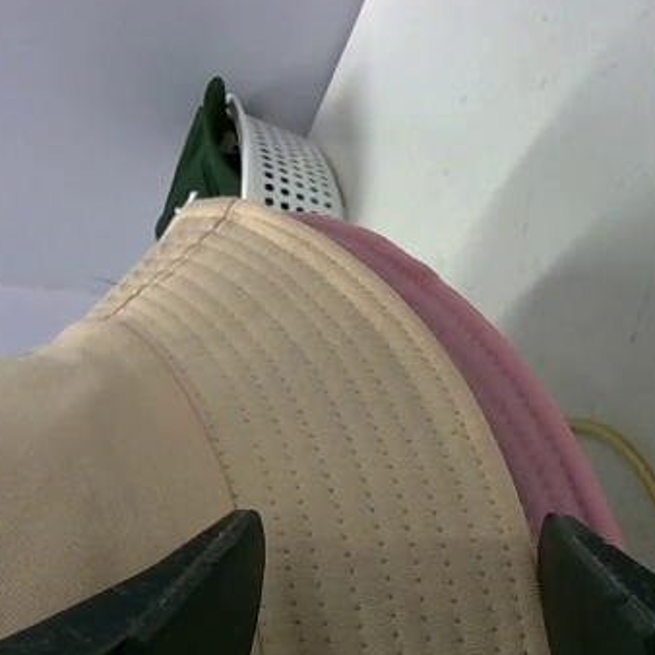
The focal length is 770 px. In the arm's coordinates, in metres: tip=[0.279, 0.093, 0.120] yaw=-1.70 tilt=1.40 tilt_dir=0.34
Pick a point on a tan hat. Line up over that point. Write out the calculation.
Tan hat: at (252, 374)
Going straight down, the gripper lands at: (446, 520)
Gap right in the image ≈ -0.028 m
Gap up in the image ≈ 0.034 m
Image right, in the arm's axes = (cos(yaw), sin(yaw)) = (cos(-1.70), sin(-1.70)) = (-0.129, -0.992)
Image up, in the arm's axes = (-sin(yaw), cos(yaw)) = (0.992, -0.129)
Move = gap right × image right + gap up × image up = -0.028 × (-0.129, -0.992) + 0.034 × (0.992, -0.129) = (0.037, 0.023) m
New position = tip + move = (0.279, 0.093) + (0.037, 0.023) = (0.316, 0.116) m
Distance to move = √(0.037² + 0.023²) = 0.044 m
Lined up before moving (within 0.02 m)? 0.044 ≥ 0.02, so no
